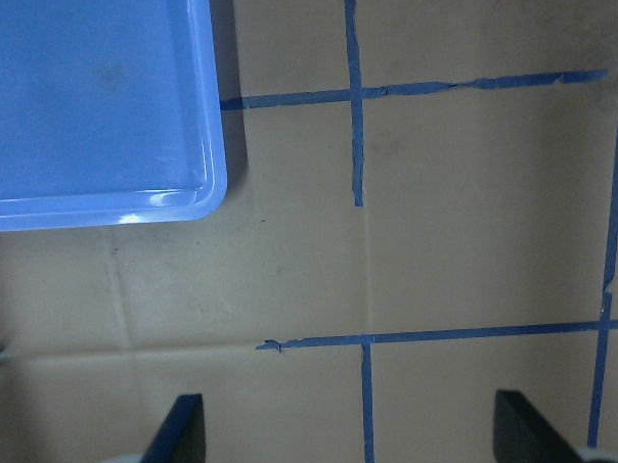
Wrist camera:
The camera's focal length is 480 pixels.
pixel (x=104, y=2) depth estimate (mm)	412
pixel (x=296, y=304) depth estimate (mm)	475
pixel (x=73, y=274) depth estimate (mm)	475
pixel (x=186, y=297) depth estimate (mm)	477
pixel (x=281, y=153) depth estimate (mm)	439
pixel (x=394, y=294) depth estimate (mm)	470
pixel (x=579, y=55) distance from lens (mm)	411
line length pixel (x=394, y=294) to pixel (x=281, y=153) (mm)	176
